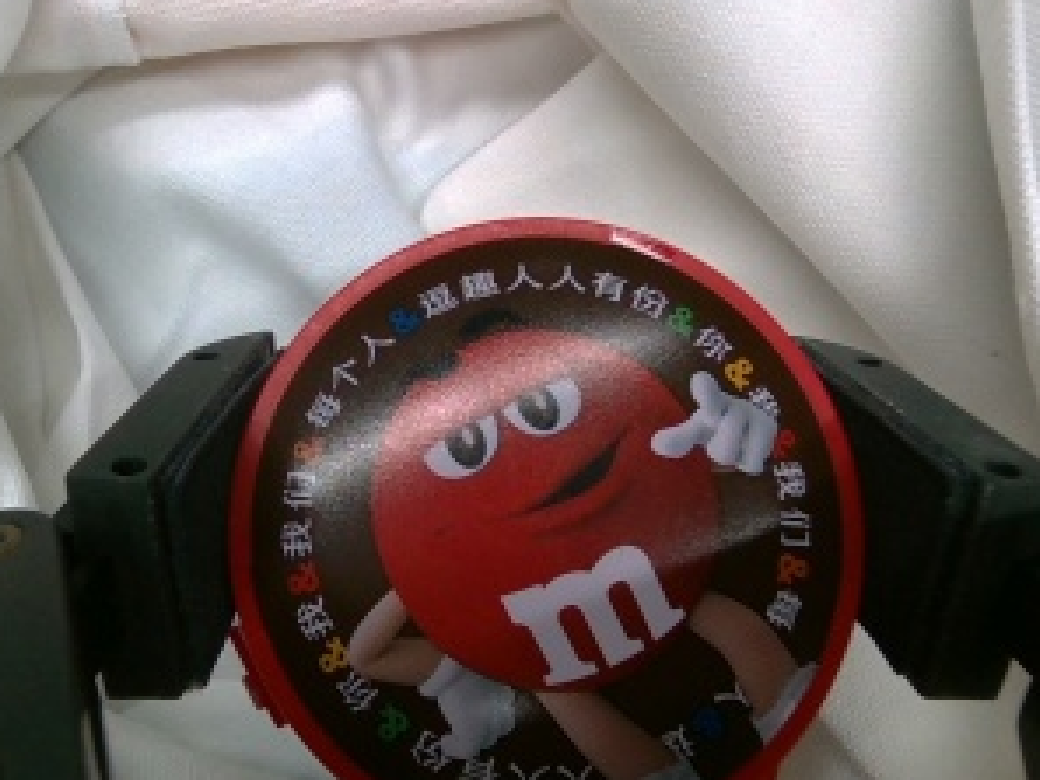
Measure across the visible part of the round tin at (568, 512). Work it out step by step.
Real span ≈ 6.7 cm
Edge pixels: (232, 512), (859, 512)
Span in pixels = 859 − 232 = 627 px
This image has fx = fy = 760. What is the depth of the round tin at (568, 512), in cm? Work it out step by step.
Distance from the camera = focal length × real span / span in pixels = 760 × 6.7 / 627 = 8.1 cm
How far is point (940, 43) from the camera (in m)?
0.12
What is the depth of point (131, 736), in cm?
12.3
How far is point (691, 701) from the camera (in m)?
0.08
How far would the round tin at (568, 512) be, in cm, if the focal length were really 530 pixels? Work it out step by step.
Distance from the camera = focal length × real span / span in pixels = 530 × 6.7 / 627 = 5.7 cm
